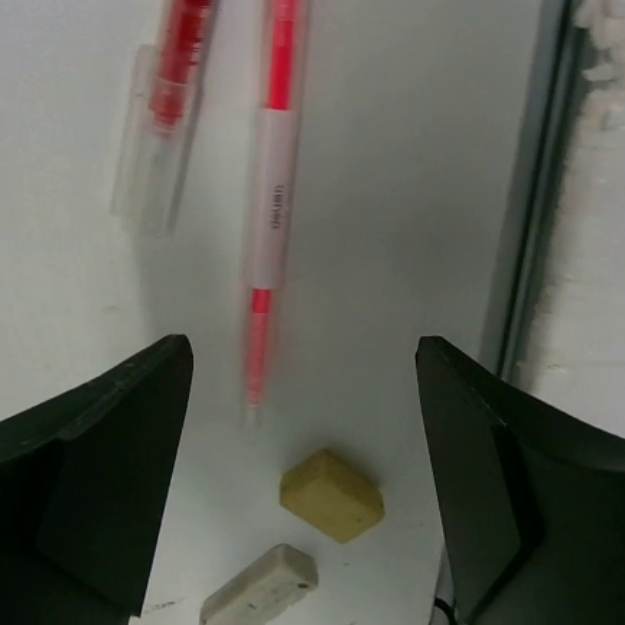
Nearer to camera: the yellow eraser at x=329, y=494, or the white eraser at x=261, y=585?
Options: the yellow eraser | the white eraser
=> the yellow eraser
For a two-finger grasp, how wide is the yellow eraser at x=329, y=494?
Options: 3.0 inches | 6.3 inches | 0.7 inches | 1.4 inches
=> 1.4 inches
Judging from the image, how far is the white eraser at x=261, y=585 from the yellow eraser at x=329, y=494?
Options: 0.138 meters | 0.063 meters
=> 0.063 meters
